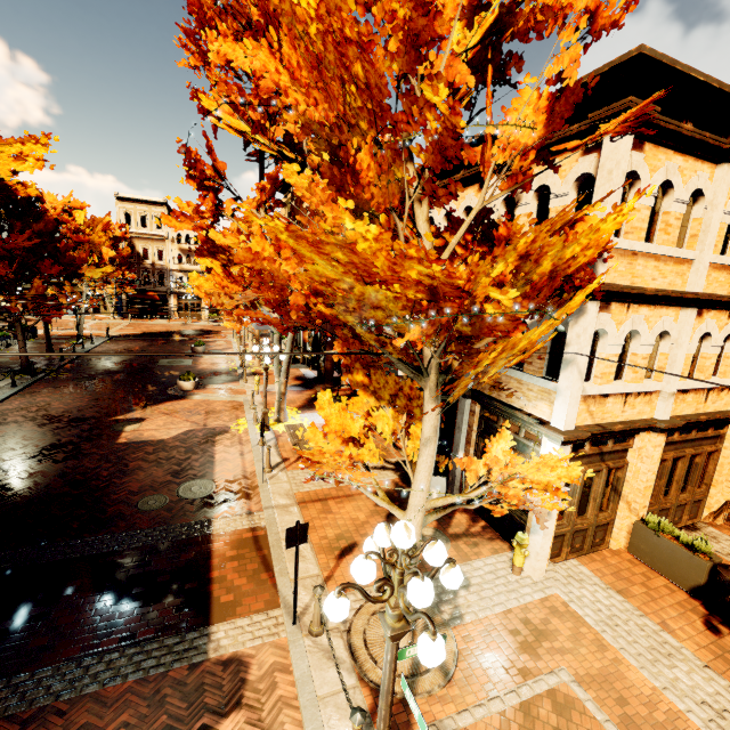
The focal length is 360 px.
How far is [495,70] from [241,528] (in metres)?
9.94

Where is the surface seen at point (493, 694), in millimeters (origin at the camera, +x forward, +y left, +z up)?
(5551, -1951, -5004)

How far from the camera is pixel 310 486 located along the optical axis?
10.8 metres

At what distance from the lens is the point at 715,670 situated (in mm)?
6164

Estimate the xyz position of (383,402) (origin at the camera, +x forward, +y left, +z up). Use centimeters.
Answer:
(610, -31, -62)

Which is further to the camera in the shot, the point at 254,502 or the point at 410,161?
the point at 254,502

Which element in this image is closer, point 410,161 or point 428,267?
point 428,267

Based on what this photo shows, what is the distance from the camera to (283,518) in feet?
30.3

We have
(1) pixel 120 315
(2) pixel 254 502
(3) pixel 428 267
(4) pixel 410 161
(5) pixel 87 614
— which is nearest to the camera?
(3) pixel 428 267

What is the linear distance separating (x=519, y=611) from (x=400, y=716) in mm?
3093

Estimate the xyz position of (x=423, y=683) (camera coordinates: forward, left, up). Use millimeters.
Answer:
(5582, -898, -4876)

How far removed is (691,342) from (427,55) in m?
8.64

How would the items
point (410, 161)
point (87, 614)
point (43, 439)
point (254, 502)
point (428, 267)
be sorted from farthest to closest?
point (43, 439)
point (254, 502)
point (87, 614)
point (410, 161)
point (428, 267)

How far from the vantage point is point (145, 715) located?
16.6 feet

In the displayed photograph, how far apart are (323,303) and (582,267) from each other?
136 inches

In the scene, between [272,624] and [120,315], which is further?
[120,315]

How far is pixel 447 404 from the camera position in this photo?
11.5 metres

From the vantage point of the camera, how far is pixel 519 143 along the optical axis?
4.06m

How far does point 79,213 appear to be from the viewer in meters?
27.9

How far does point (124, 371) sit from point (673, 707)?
84.3ft

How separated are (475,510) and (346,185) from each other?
9.16m

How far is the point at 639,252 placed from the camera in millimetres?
7000

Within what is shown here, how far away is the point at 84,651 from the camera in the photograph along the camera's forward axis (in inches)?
230
